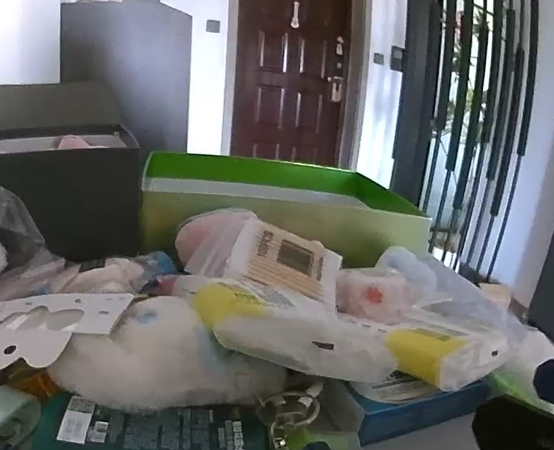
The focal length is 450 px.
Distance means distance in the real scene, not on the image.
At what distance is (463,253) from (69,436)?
270.7 centimetres

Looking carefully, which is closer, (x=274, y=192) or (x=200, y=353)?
(x=200, y=353)

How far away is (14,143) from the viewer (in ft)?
1.37

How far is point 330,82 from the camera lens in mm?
3157

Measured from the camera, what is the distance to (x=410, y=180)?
10.308ft

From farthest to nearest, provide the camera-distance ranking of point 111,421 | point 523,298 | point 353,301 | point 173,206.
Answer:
point 523,298
point 173,206
point 353,301
point 111,421

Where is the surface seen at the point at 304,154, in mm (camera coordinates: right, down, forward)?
(211, -513, 3238)

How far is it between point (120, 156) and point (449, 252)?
2521mm

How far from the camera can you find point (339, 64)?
10.312 ft

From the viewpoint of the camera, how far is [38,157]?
10.58 inches

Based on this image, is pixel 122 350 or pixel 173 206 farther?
pixel 173 206

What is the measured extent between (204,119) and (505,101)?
72.69 inches

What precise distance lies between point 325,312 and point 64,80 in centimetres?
124.4

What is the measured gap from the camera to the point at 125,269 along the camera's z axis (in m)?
0.23

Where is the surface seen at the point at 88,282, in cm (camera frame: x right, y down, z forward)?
(-10.0, 2.9, 22.1)

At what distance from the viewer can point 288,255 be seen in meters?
0.29

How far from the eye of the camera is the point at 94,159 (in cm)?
28.6

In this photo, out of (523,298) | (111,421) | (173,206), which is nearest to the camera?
(111,421)

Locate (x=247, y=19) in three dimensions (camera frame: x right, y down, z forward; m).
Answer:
(-0.114, -1.398, 2.799)

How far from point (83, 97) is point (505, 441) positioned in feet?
4.18

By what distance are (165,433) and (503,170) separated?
2.56 metres

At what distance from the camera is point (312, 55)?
3.05m
